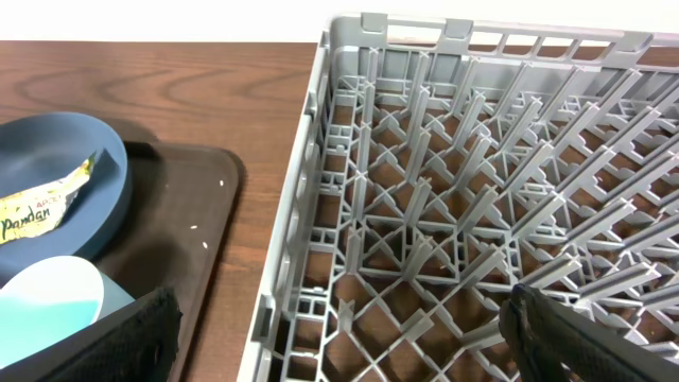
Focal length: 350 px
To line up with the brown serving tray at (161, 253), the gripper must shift left.
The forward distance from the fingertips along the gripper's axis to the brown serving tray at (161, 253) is 21 cm.
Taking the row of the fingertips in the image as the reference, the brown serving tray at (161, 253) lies above it.
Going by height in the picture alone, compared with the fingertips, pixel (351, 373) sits lower.
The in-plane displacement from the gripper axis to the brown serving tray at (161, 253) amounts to 18 cm left and 13 cm down.
